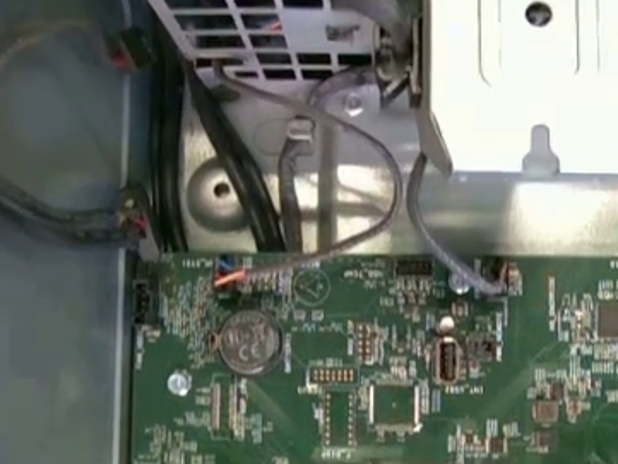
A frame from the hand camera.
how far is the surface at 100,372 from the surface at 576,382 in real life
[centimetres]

Around 15 cm.

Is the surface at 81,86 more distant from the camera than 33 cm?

No.

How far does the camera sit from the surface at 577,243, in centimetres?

Roughly 24 cm from the viewpoint.

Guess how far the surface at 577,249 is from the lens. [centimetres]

That's 24 cm.

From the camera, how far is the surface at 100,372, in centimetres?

Roughly 21 cm.

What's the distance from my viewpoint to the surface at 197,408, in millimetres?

I'd estimate 227 mm.

